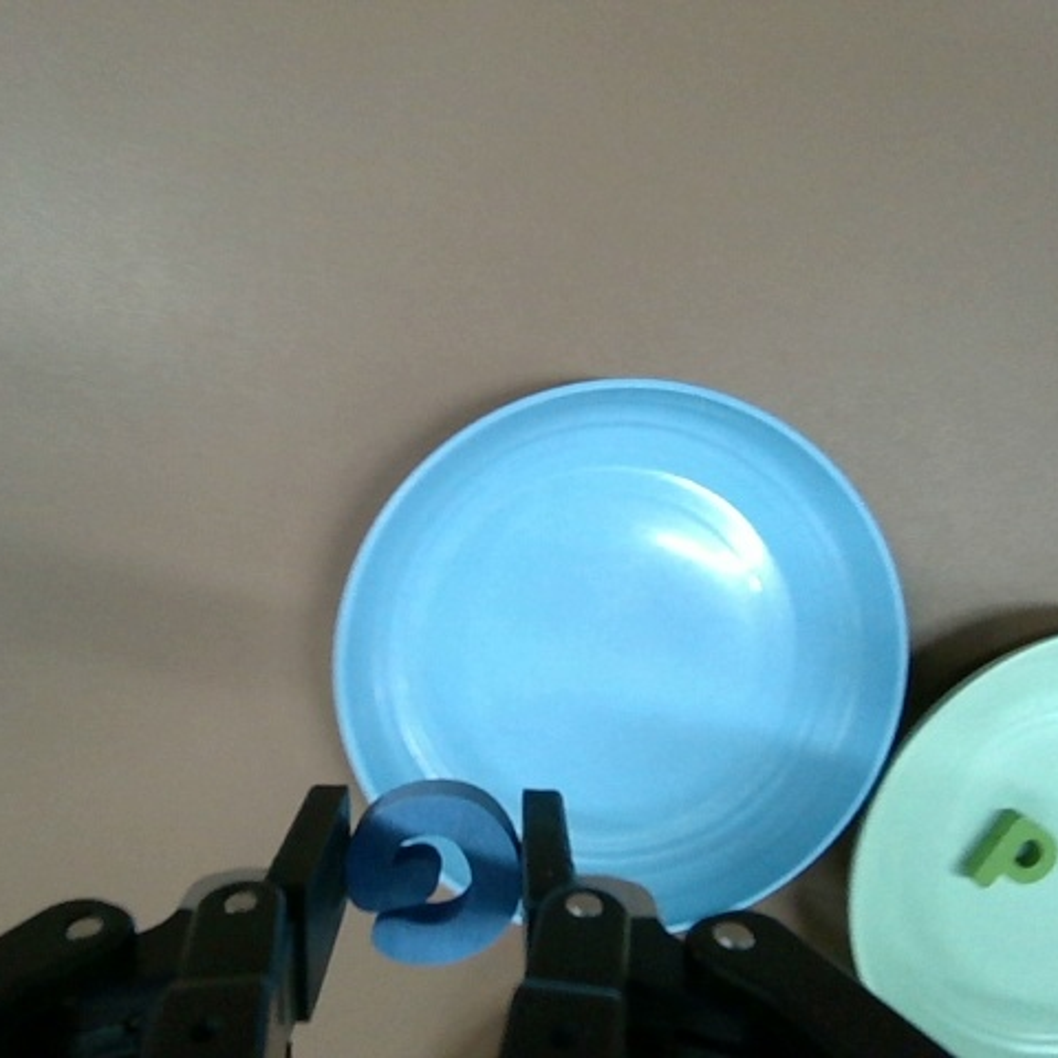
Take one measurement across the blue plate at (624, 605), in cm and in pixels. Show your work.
True size ≈ 19.3 cm
Opposite edges: (377, 522), (888, 744)
Size in pixels = √((888 − 377)² + (744 − 522)²) = 557 px
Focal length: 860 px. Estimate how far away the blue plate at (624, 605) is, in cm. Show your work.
Distance = focal length × true size ÷ size in pixels = 860 × 19.3 ÷ 557 = 29.8 cm
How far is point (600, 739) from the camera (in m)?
0.317
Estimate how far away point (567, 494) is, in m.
0.304
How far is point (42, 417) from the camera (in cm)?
30.1
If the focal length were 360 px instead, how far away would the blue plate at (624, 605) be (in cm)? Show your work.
Distance = focal length × true size ÷ size in pixels = 360 × 19.3 ÷ 557 = 12.5 cm
